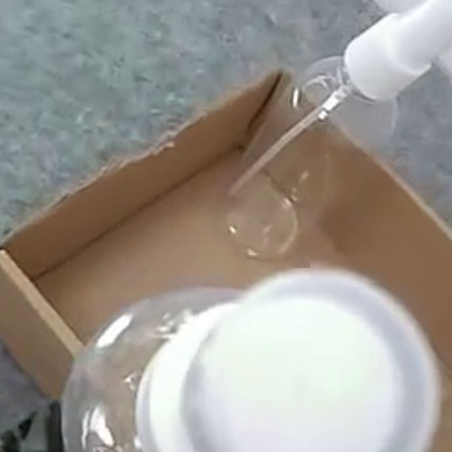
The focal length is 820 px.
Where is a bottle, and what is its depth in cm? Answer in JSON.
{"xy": [352, 90], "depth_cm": 31.9}
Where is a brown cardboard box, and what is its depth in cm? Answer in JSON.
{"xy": [137, 232], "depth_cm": 37.6}
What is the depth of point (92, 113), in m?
0.40
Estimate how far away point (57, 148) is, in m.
0.38
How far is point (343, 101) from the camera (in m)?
0.32
